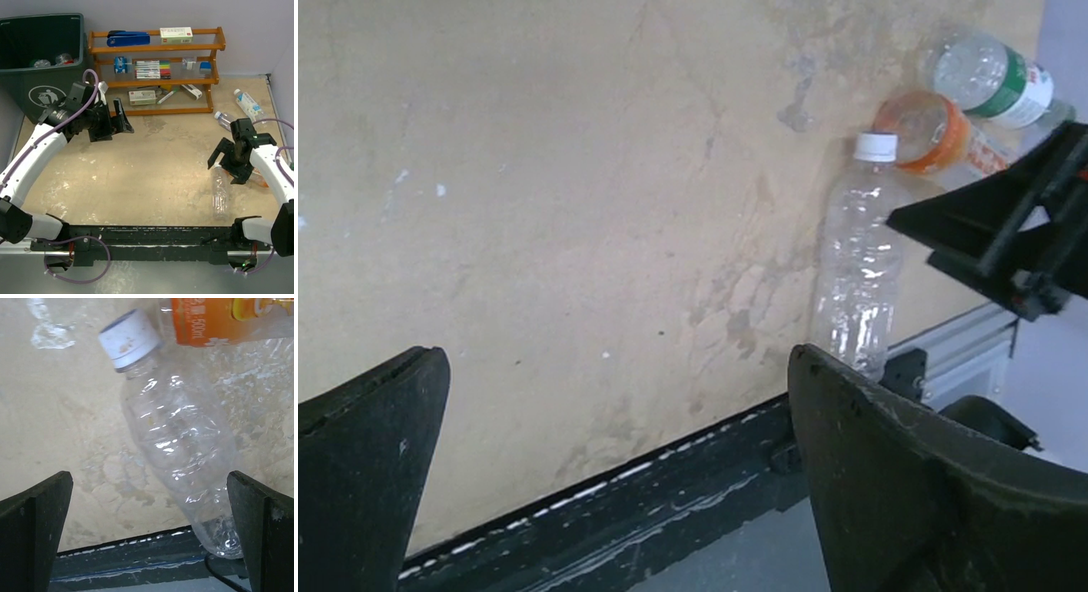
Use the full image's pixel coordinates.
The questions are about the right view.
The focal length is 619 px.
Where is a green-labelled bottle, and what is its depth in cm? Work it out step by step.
Position in the image: (998, 78)
Opposite edges: (979, 116), (1021, 53)
Size in the image = sqrt((1021 - 979)^2 + (116 - 53)^2) = 76 px
Real size ≈ 6.0 cm
Distance = focal length * real size / size in the image = 619 * 6.0 / 76 = 48.9 cm
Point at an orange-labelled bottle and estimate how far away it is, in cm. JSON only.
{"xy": [933, 134], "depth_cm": 48.2}
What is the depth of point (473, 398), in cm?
38.5
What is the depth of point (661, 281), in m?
0.443
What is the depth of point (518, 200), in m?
0.366
